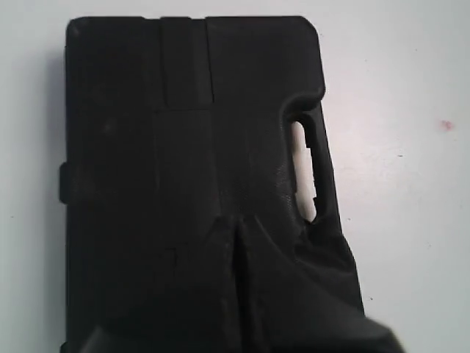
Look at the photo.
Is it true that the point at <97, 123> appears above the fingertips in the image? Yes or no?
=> Yes.
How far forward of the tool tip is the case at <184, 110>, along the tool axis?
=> The forward distance from the fingertips along the gripper's pointing direction to the case at <184, 110> is 18.0 centimetres.
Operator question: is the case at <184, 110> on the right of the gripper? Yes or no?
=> No
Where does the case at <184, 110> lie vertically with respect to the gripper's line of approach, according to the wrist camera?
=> According to the wrist camera, the case at <184, 110> sits relative to the claw's center line at 0.8 centimetres up.
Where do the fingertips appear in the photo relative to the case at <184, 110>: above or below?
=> The fingertips appear below the case at <184, 110> in the photo.
